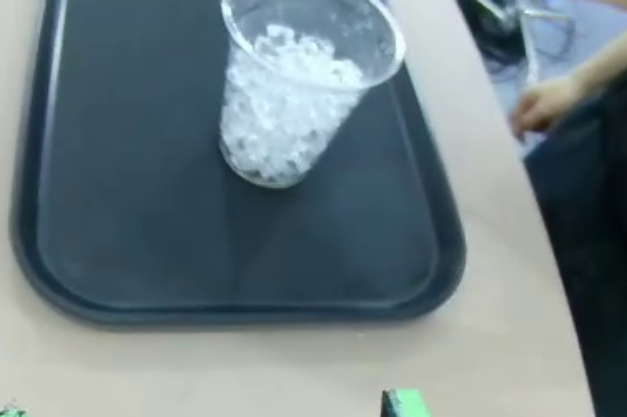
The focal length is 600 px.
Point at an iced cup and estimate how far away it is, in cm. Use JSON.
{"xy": [296, 80], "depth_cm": 28.6}
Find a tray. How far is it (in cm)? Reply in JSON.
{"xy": [107, 203], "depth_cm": 34.5}
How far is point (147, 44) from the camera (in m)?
0.41
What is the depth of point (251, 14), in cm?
31.8
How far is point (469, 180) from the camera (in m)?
0.41
